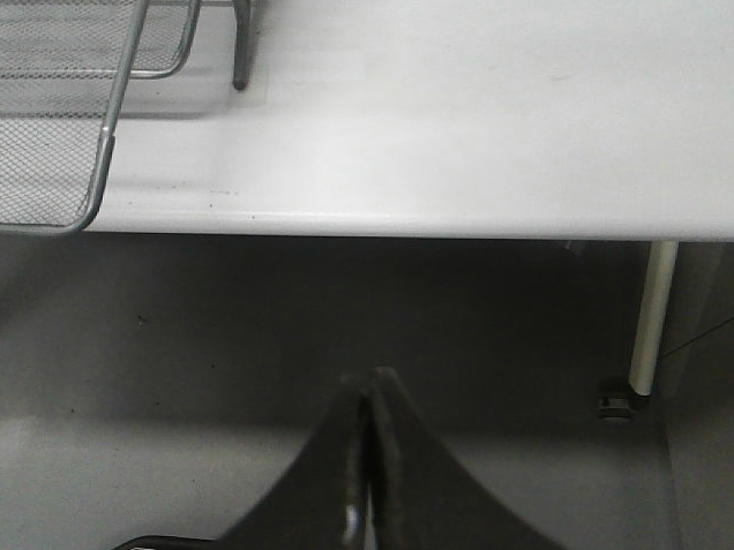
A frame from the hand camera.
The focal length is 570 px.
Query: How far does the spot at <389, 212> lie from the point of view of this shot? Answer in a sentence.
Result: Looking through the camera, the spot at <389, 212> is about 401 millimetres away.
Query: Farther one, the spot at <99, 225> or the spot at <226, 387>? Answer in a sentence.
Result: Between the spot at <226, 387> and the spot at <99, 225>, the one that lies farther from the camera is the spot at <226, 387>.
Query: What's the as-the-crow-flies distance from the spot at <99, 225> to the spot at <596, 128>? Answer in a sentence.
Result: The spot at <99, 225> and the spot at <596, 128> are 368 millimetres apart.
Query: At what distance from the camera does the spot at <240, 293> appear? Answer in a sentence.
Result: Measured from the camera, the spot at <240, 293> is 1185 millimetres away.
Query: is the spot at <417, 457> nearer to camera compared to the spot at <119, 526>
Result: yes
